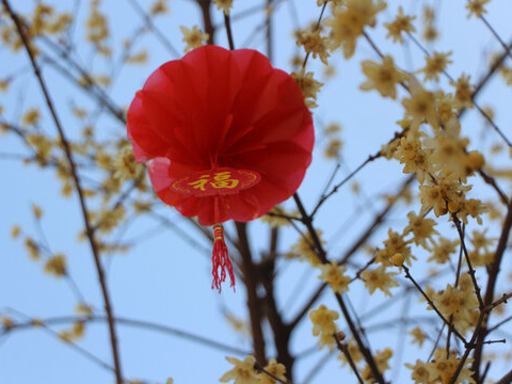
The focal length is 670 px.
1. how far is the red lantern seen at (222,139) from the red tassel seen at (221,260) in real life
around 7.5 cm
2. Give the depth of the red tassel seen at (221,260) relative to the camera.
around 41.6 cm
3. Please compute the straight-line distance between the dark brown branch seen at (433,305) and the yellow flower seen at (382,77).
around 13.0 cm
